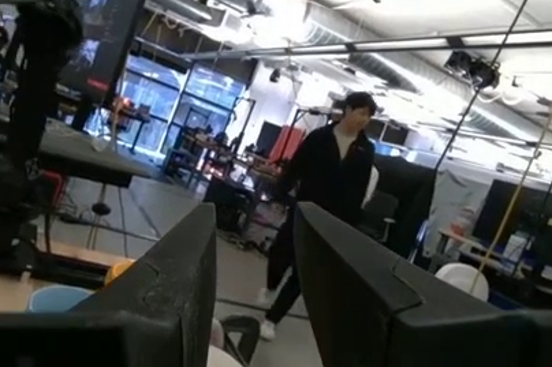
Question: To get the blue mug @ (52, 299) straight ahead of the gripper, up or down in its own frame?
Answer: down

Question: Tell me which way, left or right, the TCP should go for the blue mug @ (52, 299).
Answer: left

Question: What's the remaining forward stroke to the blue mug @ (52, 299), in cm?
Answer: approx. 23.6 cm

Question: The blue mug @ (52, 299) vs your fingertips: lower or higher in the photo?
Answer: lower

